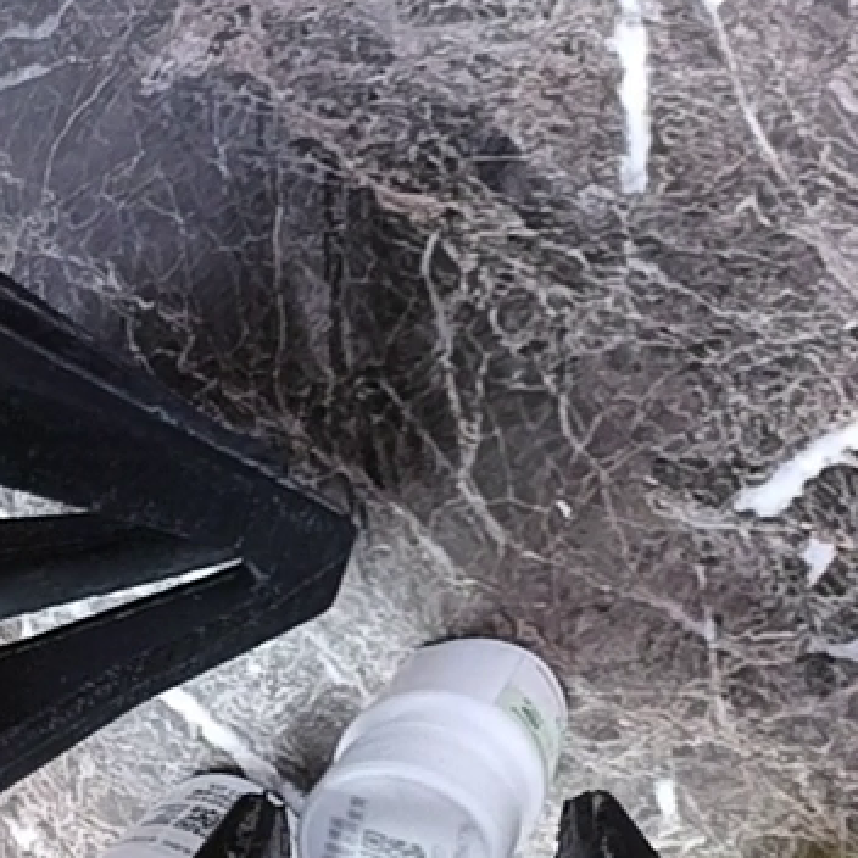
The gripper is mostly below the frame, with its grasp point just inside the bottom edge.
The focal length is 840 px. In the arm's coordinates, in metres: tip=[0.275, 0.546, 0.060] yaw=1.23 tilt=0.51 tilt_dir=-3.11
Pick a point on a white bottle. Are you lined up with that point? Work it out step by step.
White bottle: at (425, 808)
Spot straight below the gripper: (423, 833)
Offset right in the picture ~ 0.002 m
Offset up in the picture ~ 0.007 m
Picture right, in the arm's axes = (cos(yaw), sin(yaw)) = (cos(1.23), sin(1.23)) = (0.334, 0.942)
Picture up, in the arm's axes = (-sin(yaw), cos(yaw)) = (-0.942, 0.334)
Move = offset right * picture right + offset up * picture up = 0.002 * (0.334, 0.942) + 0.007 * (-0.942, 0.334) = (-0.006, 0.004) m
Goal = tip + move = (0.275, 0.546) + (-0.006, 0.004) = (0.269, 0.550) m
Length of the move = sqrt((-0.006)**2 + 0.004**2) = 0.007 m
Lined up (within 0.02 m)? 0.007 < 0.02, so yes
